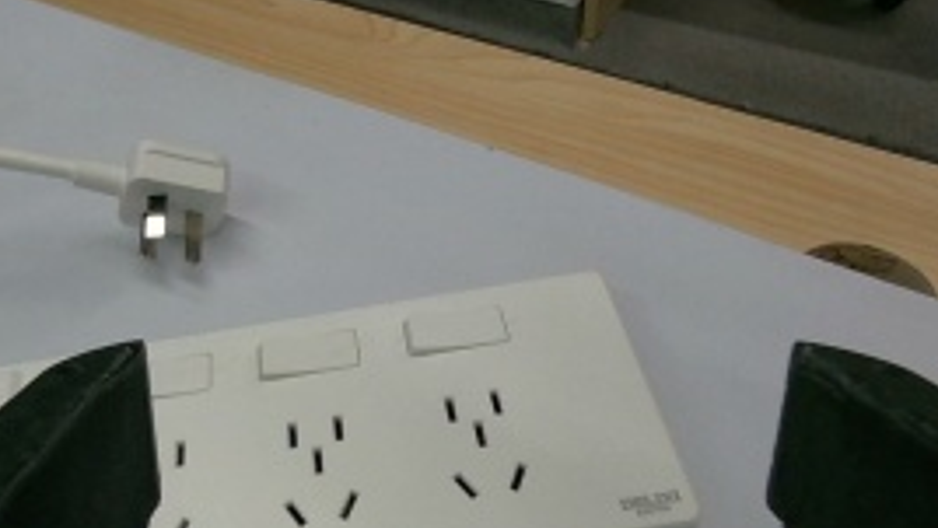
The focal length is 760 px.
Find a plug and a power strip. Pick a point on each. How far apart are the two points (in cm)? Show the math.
Plug: at (176, 190), depth ≈ 26.7 cm
Power strip: at (418, 459), depth ≈ 20.1 cm
Offset in the image plane ≈ 11.7 cm
Depth offset = 26.7 − 20.1 = 6.6 cm
Distance = √(offset in the image plane² + depth offset²) = √(11.7² + 6.6²) = 13.4 cm
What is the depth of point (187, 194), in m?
0.269
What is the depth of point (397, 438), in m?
0.205
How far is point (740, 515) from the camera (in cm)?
20.9
